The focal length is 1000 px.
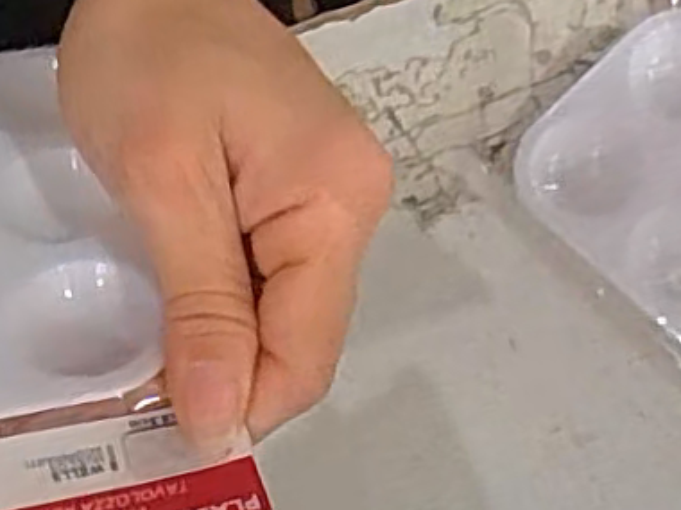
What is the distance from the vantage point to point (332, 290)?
199 millimetres

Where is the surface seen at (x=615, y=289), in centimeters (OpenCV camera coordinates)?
(8.3, 1.3, 34.1)

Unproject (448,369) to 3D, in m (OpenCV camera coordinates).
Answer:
(0.031, 0.037, 0.322)

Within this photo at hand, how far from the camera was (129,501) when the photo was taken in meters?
0.19

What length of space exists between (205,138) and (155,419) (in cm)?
5.8

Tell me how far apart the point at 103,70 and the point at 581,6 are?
0.768ft

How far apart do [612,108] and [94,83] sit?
203mm

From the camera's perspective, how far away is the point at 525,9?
1.264 feet

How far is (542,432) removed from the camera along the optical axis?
1.059 feet

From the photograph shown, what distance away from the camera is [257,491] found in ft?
0.62

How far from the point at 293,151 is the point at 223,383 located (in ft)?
0.15

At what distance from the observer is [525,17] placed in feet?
1.26

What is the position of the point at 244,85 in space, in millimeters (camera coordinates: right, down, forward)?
(-20, -32, 196)

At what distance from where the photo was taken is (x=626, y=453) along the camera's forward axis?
1.063ft

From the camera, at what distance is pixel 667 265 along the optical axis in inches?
13.46

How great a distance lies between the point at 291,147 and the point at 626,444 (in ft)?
0.59

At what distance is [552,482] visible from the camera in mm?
318
